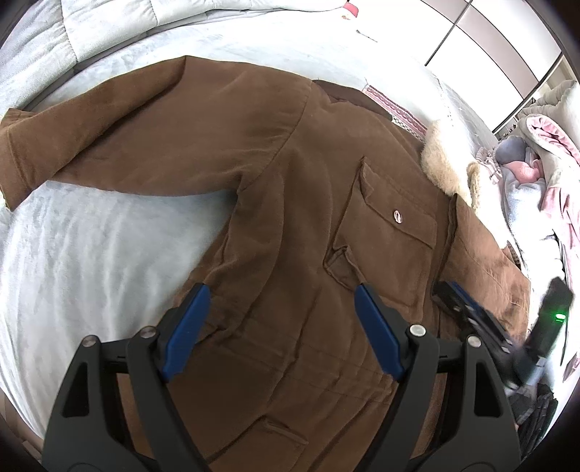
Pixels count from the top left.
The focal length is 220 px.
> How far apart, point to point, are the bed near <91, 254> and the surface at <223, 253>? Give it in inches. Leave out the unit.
4.7
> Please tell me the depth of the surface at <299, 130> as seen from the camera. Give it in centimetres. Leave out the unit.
19.8
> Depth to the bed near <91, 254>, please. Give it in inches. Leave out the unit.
5.2
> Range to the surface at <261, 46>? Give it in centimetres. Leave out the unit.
30.1
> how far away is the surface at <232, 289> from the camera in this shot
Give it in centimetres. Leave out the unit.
13.6
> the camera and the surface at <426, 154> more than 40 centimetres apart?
no
